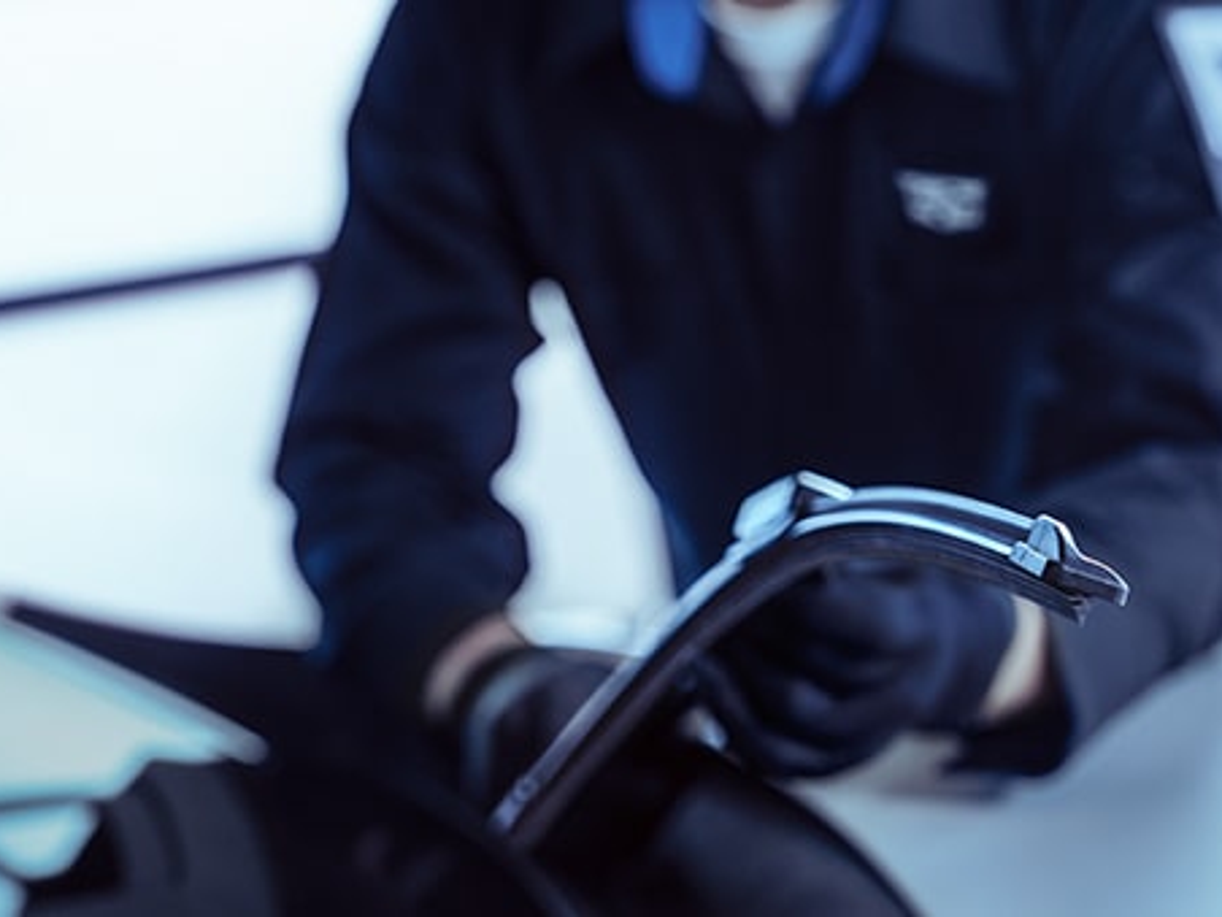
will need to grip the wiper arm at (777, 563), how wide is it 0.03 metres wide.
